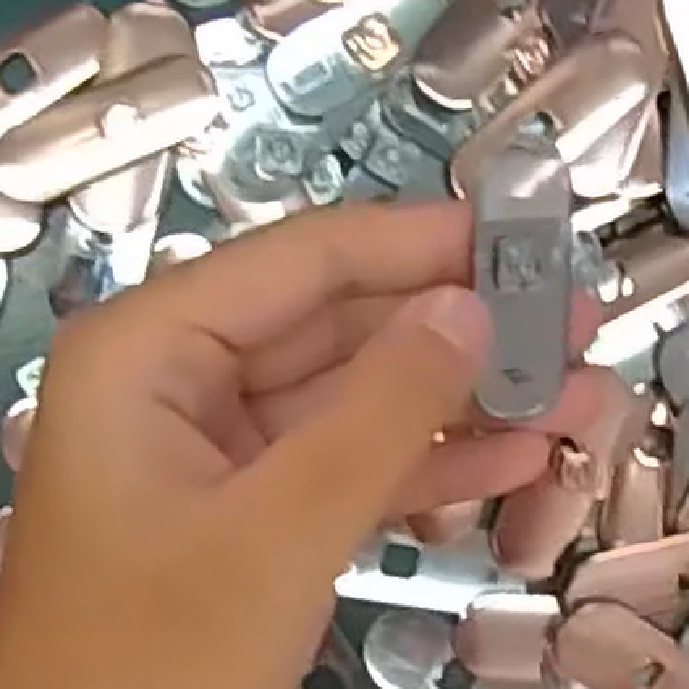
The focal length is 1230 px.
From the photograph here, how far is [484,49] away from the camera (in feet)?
0.872

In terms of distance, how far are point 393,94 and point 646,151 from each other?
5.7 cm

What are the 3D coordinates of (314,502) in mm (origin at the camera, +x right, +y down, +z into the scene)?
(-4, 23, 187)

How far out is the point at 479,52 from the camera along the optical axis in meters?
0.266

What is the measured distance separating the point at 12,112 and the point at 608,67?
129mm

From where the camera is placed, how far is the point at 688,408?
0.272 metres

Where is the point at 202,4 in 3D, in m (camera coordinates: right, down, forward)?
(-0.031, -0.075, 0.268)

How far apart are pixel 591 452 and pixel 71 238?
0.122 m

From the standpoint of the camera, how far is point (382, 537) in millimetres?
274

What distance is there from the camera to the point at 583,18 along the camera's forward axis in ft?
0.871

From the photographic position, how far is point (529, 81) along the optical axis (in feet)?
0.867

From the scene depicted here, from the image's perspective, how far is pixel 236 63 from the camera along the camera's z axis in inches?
10.51

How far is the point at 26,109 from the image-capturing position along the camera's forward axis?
0.264m

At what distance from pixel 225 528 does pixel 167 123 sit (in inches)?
4.34

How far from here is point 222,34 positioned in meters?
0.269

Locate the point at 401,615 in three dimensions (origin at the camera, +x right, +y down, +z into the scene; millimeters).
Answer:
(13, 59, 273)

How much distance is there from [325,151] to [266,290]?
0.072 metres
